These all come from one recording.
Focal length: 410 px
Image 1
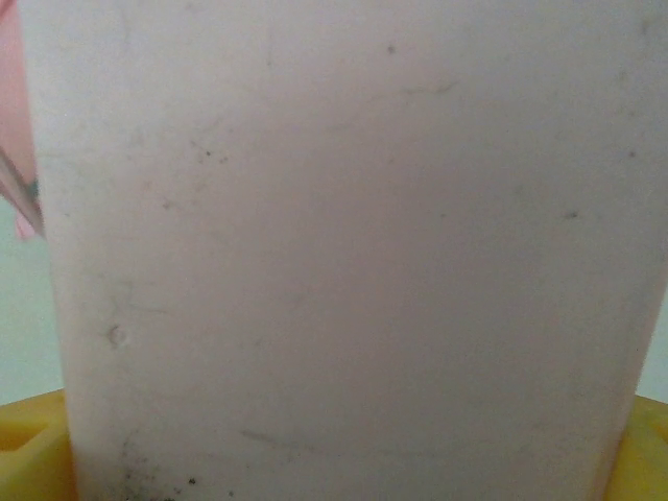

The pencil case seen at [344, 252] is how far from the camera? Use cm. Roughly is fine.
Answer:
About 6 centimeters
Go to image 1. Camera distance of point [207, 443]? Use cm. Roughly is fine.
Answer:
About 6 centimeters
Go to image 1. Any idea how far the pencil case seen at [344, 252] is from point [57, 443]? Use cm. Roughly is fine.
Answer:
About 5 centimeters
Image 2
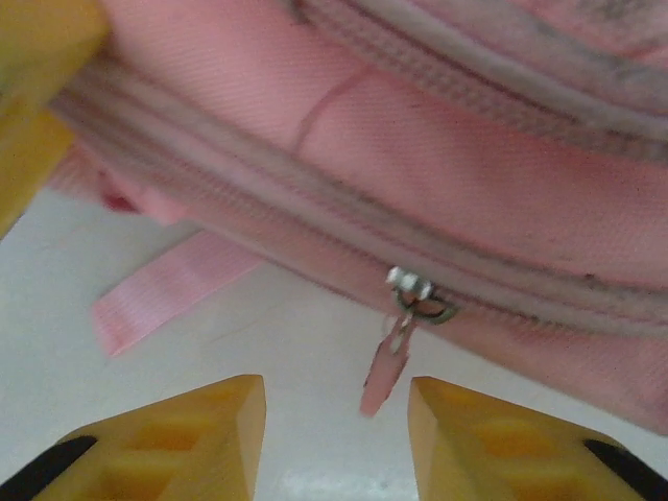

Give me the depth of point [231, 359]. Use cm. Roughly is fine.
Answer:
About 17 centimeters
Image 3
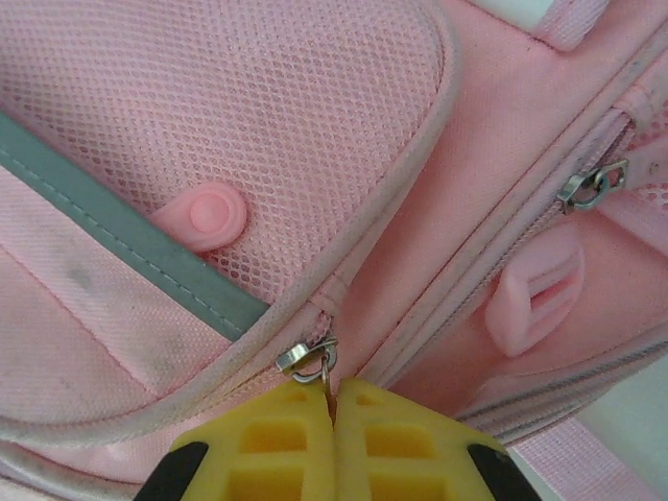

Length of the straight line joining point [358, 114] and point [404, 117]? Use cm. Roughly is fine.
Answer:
About 1 centimeter
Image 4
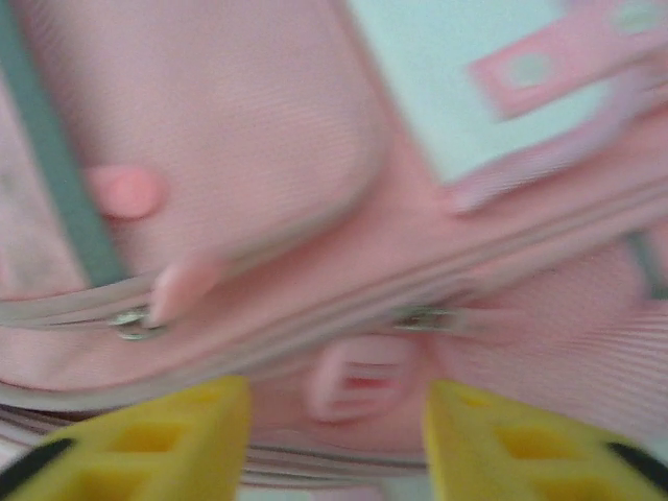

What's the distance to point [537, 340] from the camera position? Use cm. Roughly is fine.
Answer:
About 13 centimeters
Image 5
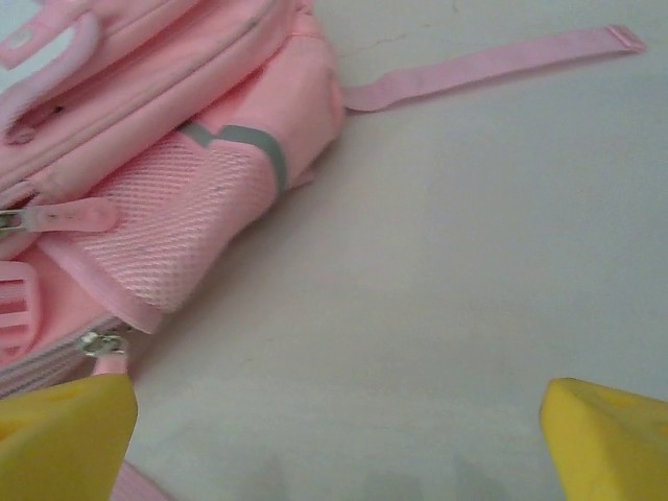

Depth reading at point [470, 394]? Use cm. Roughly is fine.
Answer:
About 15 centimeters
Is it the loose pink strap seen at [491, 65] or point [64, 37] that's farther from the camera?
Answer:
The loose pink strap seen at [491, 65]
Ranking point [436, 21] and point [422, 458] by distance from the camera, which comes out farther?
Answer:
Point [436, 21]
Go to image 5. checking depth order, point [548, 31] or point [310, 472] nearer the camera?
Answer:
Point [310, 472]
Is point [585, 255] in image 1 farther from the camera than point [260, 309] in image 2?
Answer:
No
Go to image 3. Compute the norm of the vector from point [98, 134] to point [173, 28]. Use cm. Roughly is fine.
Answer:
About 3 centimeters
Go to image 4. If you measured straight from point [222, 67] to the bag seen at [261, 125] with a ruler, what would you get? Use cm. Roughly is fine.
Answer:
About 3 centimeters
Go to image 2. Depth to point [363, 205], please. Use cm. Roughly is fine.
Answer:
About 7 centimeters
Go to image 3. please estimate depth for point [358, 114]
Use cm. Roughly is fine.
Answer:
About 10 centimeters
